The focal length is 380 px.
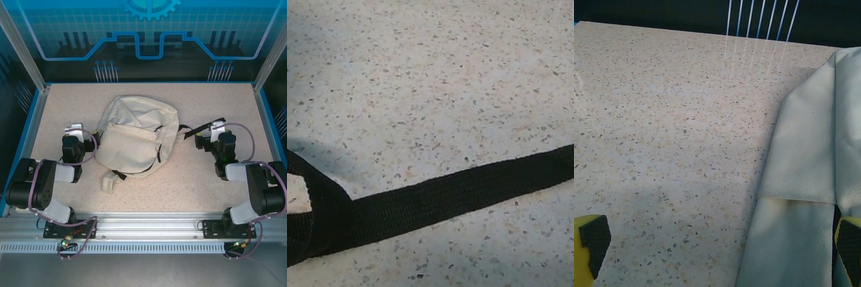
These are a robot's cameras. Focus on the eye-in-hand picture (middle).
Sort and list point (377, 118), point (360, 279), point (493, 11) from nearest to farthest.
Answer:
point (360, 279) < point (377, 118) < point (493, 11)

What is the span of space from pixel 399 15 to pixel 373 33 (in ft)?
0.11

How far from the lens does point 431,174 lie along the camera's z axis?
0.21 meters

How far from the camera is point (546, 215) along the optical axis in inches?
7.67

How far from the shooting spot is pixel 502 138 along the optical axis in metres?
0.23

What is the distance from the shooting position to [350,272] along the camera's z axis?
0.18 metres

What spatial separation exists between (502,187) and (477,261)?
0.04 meters

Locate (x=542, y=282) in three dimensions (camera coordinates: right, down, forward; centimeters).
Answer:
(5.2, 6.5, 17.2)

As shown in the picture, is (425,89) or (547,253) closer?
(547,253)

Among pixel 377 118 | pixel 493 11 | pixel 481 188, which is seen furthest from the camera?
pixel 493 11

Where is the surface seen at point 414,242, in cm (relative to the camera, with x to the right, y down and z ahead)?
(-0.8, 4.8, 18.6)

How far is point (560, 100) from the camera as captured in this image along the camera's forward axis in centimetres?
25.2

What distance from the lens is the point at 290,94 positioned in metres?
0.25

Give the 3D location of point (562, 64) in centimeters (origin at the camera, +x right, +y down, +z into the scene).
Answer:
(10.0, -6.0, 27.8)

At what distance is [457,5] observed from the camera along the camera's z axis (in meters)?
0.33

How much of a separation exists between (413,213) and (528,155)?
0.251ft

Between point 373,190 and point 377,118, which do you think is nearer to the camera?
point 373,190

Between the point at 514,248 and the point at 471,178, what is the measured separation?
0.150 ft

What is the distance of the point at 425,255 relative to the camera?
0.18 m

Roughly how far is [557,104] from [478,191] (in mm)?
92

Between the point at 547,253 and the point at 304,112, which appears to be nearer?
the point at 547,253

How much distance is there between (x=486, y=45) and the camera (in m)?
0.29

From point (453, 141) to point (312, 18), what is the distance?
168mm
